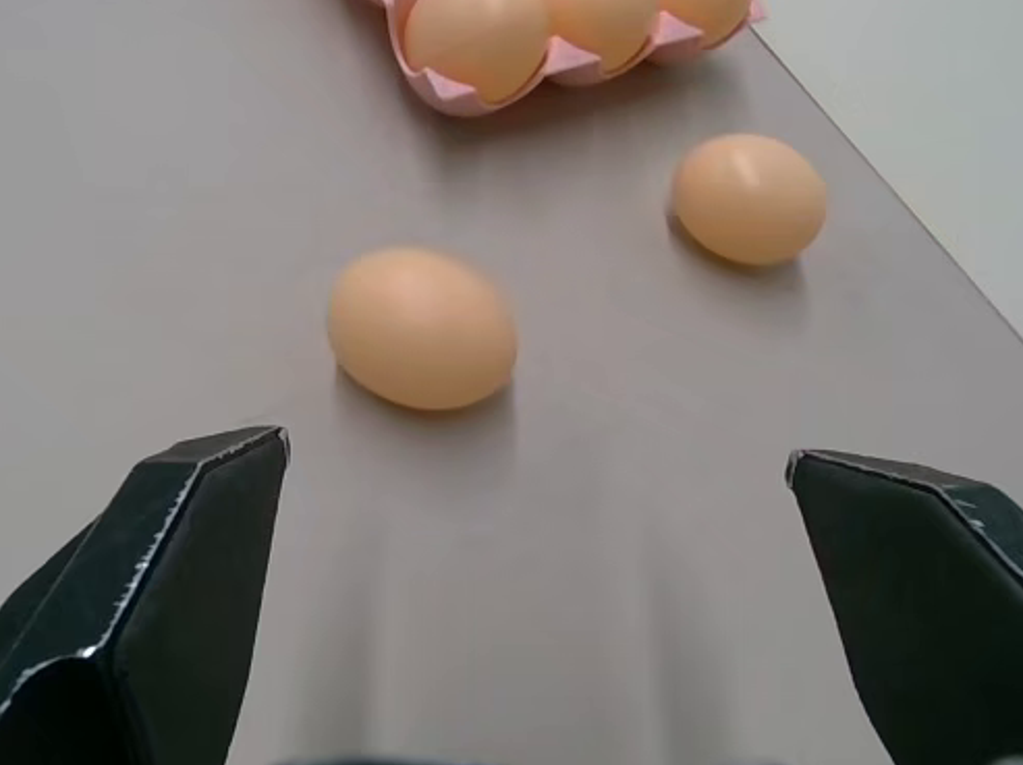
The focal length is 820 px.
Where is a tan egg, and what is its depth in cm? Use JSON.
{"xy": [750, 197], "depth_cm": 24.8}
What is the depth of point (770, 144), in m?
0.26
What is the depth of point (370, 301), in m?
0.20
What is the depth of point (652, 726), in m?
0.19
